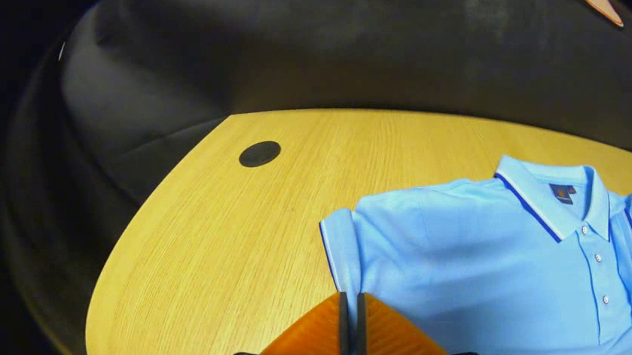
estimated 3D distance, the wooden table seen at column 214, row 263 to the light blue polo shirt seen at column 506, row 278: 0.225 m
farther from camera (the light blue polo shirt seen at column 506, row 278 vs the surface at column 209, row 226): the surface at column 209, row 226
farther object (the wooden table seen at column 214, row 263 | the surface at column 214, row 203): the surface at column 214, row 203
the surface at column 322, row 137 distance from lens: 0.290 m
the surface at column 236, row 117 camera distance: 0.380 m
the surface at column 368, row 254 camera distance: 0.157 m
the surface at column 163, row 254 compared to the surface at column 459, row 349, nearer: the surface at column 459, row 349
